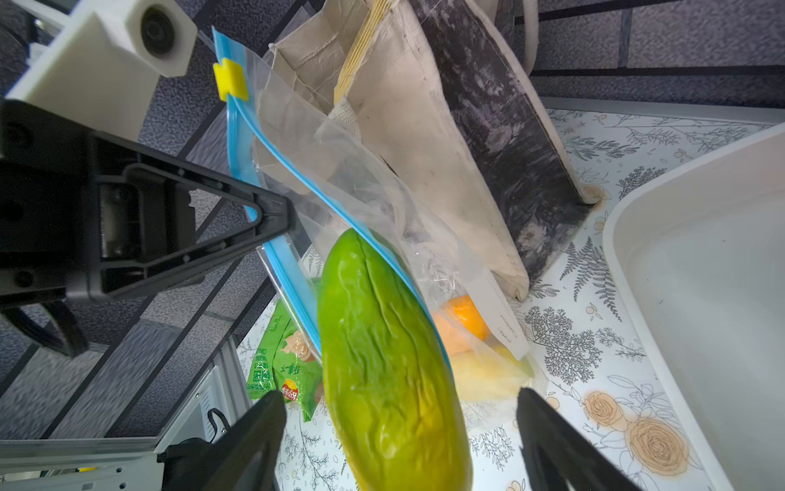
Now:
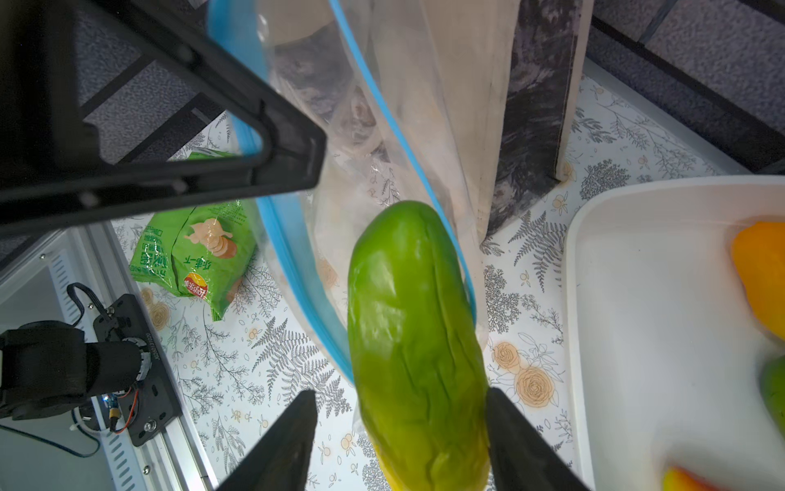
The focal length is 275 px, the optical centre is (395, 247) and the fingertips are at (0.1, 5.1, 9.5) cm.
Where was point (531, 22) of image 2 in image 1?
[484, 102]
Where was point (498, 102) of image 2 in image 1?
[468, 161]
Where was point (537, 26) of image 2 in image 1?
[490, 102]
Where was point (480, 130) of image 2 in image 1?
[470, 187]
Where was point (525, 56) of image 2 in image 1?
[493, 124]
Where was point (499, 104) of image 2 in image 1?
[470, 163]
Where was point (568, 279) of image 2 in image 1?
[623, 294]
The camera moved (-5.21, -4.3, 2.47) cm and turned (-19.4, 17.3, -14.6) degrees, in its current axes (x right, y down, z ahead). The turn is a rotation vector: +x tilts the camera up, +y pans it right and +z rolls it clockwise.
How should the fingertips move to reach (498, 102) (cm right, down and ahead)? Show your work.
Same point in image 1: (468, 161)
Lens distortion: small
Corrected for the turn = (468, 161) rotated by (19.4, -17.3, 14.6) degrees = (423, 65)
Disparity in x = 423 - 498 = -75 px
Pixels from centre = 423 - 395 = 28 px
Depth = (focal length * move right - pixels from centre * move ahead) / disparity = (275 * (-5.21) - 28 * 2.47) / (-75) = (-1432.75 - 69.16) / (-75) = -1501.91 / (-75) = 20.0 cm
Right of the camera ≈ 7.5 cm
Down from the camera ≈ -9.9 cm
Offset = (right, down, depth) - fingertips = (7.5, -9.9, 20.0) - (0.1, 5.1, 9.5) = (7.4, -15.0, 10.5) cm
Between the fingers? no
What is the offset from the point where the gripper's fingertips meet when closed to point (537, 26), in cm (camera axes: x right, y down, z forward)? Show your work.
Same point in image 1: (490, 102)
Lens distortion: small, but non-square pixels can throw off triangulation
Depth by eye ≈ 21.6 cm
Right of the camera ≈ 11.1 cm
Down from the camera ≈ -16.2 cm
Offset = (right, down, depth) - fingertips = (11.1, -16.2, 21.6) - (0.1, 5.1, 9.5) = (11.0, -21.3, 12.1) cm
Between the fingers? no
